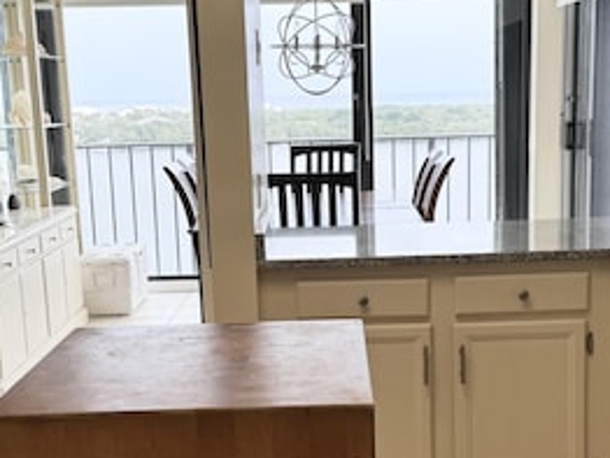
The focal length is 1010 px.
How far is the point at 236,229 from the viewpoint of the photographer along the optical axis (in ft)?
9.53

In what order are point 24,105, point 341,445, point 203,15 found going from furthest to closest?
point 24,105, point 203,15, point 341,445

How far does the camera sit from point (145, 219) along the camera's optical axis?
7.83 m

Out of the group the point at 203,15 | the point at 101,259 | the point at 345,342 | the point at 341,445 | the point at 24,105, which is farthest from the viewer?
the point at 101,259

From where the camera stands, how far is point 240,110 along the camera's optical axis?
9.44ft

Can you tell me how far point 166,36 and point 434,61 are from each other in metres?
1.90

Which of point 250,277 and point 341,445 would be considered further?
point 250,277

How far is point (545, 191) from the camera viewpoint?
6694mm

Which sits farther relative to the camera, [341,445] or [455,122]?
[455,122]

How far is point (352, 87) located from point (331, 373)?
5.51 meters

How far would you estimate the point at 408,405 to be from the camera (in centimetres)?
301

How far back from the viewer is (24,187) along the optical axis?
210 inches

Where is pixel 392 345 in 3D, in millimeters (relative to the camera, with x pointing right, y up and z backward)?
(261, -348, -2985)

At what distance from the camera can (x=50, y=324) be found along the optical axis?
5.14 metres

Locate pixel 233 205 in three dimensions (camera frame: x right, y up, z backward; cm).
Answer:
(-20, 6, -290)

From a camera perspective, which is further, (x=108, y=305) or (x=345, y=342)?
(x=108, y=305)

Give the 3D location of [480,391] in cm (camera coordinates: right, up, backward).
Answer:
(53, -49, -301)

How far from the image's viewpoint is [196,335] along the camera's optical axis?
1988 millimetres

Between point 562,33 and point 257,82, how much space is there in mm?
3938

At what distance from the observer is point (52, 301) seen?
521 centimetres

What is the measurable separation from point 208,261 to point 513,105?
4.54m

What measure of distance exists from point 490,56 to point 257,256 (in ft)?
15.2

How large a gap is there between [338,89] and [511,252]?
171 inches
